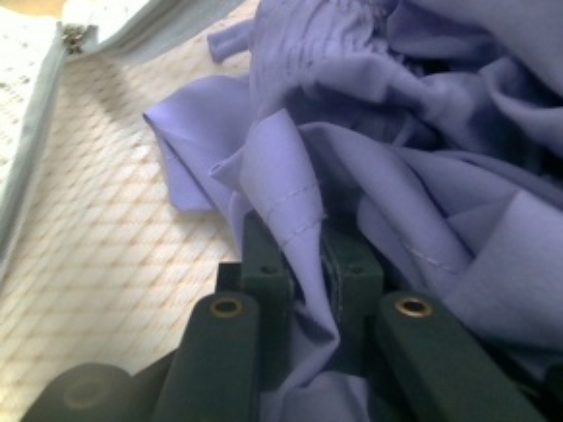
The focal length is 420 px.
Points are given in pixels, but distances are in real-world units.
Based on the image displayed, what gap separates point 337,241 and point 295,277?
1.3 cm

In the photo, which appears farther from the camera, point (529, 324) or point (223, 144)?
point (223, 144)

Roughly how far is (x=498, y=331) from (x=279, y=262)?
0.040 m

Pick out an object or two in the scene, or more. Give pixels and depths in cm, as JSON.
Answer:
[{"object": "purple cloth", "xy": [467, 177], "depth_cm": 8.6}]

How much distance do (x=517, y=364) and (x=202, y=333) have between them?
4.9 centimetres

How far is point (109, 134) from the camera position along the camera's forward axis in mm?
143

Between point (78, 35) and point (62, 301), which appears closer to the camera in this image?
point (62, 301)

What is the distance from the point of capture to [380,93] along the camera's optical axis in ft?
0.314

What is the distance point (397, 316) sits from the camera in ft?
0.230

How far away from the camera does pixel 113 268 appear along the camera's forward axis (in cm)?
12.1

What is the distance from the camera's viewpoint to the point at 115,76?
0.156m

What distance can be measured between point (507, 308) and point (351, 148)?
0.143ft

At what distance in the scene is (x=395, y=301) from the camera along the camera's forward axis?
7.4 cm

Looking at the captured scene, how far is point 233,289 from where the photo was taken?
0.083 metres

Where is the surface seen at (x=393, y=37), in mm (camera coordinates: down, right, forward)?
(-42, 27, 103)

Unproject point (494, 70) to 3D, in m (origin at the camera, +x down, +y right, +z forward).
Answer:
(-0.029, 0.044, 0.089)

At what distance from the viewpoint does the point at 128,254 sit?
0.122m

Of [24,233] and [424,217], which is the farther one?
[24,233]
